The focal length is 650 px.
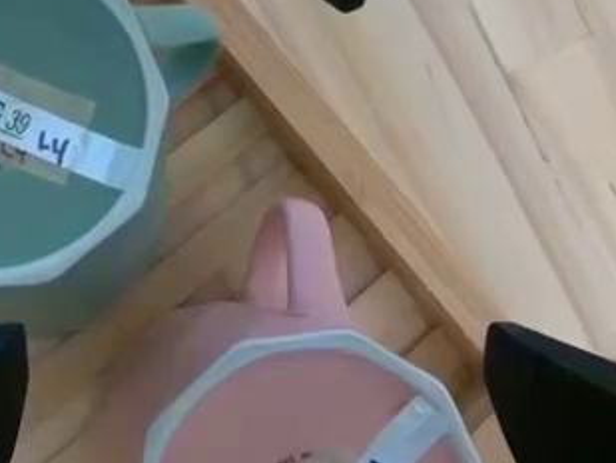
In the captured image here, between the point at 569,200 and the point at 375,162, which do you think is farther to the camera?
the point at 569,200

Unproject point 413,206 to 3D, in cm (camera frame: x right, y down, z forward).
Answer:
(3.8, -0.9, 25.2)

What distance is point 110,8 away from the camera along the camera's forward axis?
12.2 centimetres

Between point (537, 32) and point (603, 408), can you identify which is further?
point (537, 32)

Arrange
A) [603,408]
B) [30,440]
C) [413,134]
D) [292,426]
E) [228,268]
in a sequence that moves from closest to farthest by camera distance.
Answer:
[603,408] < [292,426] < [30,440] < [228,268] < [413,134]

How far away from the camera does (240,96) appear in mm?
230

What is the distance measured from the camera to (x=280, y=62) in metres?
0.223

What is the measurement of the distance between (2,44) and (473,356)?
0.179 m

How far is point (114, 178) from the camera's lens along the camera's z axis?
123 mm

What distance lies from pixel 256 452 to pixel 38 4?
9.7 centimetres

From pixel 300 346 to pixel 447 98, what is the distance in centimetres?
16.4

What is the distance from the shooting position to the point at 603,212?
275mm

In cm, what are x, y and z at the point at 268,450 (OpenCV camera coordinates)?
(-0.8, 4.2, 12.4)

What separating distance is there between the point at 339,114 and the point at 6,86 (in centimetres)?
14.7

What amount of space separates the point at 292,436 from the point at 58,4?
0.096m

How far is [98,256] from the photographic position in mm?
123

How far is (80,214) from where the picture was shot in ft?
0.393

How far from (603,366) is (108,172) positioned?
88 millimetres

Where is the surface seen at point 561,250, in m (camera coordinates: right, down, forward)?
(0.095, 0.007, 0.267)

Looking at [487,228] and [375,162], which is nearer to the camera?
[375,162]

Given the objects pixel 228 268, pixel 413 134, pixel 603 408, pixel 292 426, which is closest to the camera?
pixel 603 408

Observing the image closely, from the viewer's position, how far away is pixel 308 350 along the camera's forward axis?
12.9 centimetres

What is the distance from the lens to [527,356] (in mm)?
101
